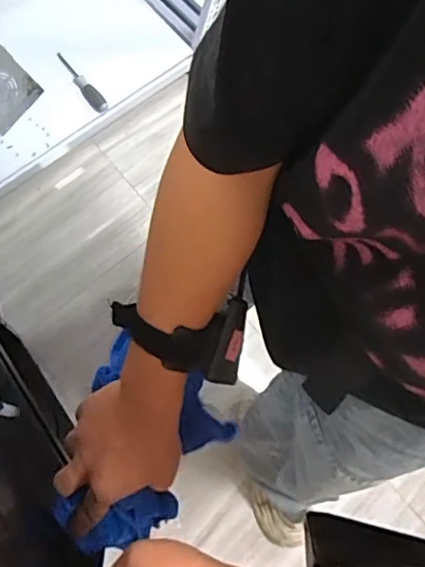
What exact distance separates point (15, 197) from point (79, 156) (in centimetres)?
19.7

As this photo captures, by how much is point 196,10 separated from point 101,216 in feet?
1.96

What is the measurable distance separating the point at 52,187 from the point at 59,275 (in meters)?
0.23

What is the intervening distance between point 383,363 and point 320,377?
0.396 ft

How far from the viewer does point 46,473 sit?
52.4 cm

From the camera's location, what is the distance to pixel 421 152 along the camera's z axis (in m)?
0.24

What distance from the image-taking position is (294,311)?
516 mm

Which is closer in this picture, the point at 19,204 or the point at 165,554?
the point at 165,554

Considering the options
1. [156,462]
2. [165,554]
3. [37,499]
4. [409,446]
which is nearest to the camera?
[165,554]

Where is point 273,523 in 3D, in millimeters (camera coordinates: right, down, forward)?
(107, 459, 1242)

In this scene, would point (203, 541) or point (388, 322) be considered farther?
point (203, 541)

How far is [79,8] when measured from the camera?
4.449 ft

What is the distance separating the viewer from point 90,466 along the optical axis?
0.46 metres

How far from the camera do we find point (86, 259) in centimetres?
132.2

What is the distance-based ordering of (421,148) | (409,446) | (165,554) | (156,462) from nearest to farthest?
(421,148) → (165,554) → (156,462) → (409,446)

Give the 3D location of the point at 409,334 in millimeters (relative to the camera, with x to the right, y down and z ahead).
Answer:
(114, 25, 355)

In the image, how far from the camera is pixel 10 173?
1174 mm

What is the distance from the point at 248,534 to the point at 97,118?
0.96m

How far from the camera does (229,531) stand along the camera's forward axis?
1247 millimetres

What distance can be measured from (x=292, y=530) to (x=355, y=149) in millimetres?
1099

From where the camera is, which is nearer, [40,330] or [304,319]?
[304,319]

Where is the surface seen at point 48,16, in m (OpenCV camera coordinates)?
(-0.456, -0.745, 1.327)

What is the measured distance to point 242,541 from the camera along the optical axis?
1242 millimetres
